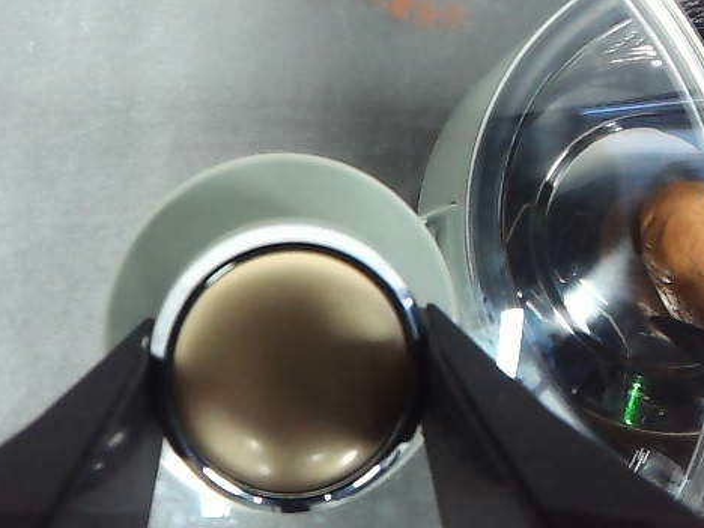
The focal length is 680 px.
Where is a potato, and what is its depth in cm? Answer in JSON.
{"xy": [685, 250], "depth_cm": 30.7}
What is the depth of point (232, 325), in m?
0.105
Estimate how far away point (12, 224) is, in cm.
42.6
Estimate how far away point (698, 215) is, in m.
0.309
